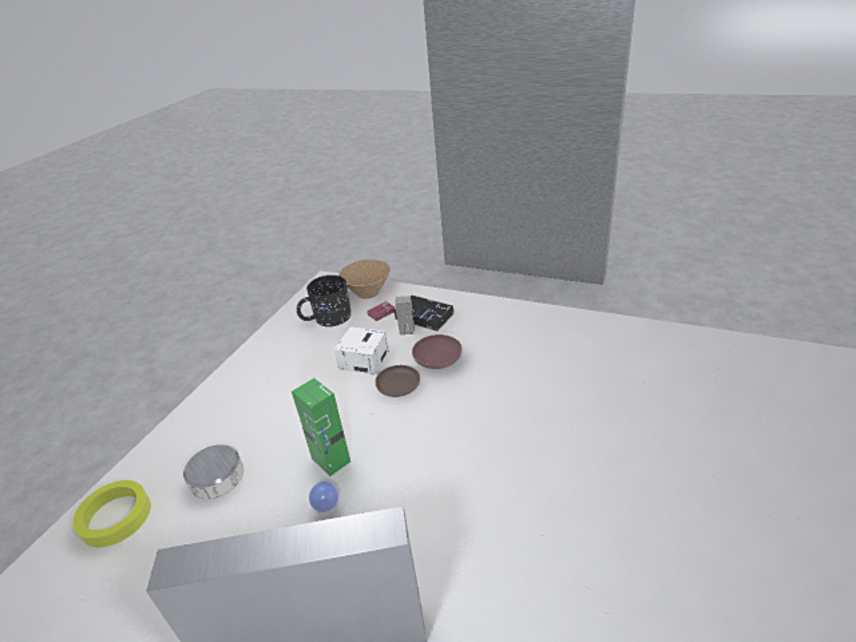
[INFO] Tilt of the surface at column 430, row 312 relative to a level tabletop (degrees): 1
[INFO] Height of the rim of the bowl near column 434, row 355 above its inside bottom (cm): 2.2
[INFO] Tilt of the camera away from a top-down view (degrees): 55
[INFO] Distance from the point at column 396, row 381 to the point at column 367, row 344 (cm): 9.1
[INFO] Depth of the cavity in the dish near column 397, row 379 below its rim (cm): 1.0
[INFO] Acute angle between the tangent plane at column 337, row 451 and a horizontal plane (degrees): 90
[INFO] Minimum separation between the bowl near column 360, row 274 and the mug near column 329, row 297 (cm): 1.0
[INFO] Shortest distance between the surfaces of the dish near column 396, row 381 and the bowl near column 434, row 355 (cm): 1.1
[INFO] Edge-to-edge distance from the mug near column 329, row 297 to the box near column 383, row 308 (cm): 3.6
